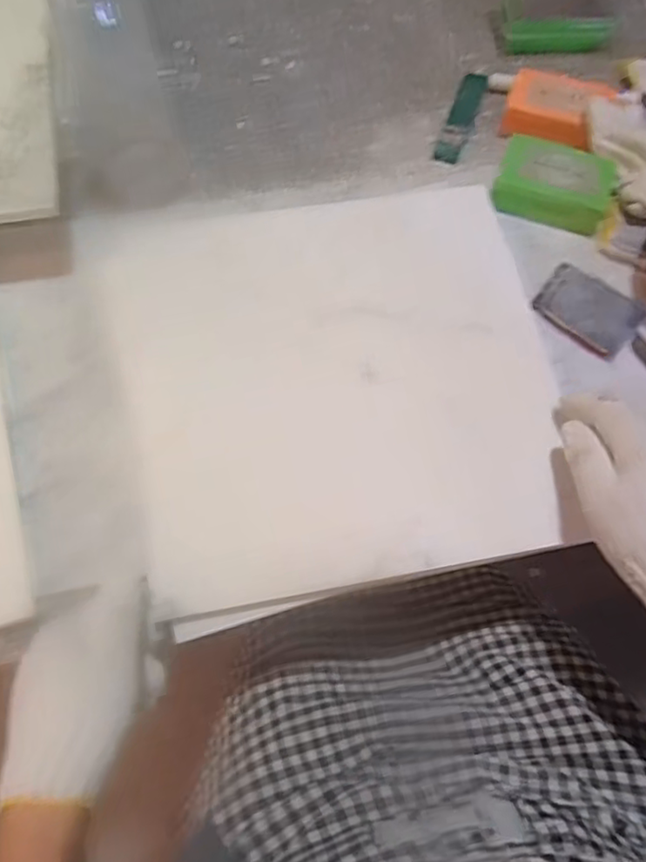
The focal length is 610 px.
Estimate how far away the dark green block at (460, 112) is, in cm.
57.4
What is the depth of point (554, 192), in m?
0.506
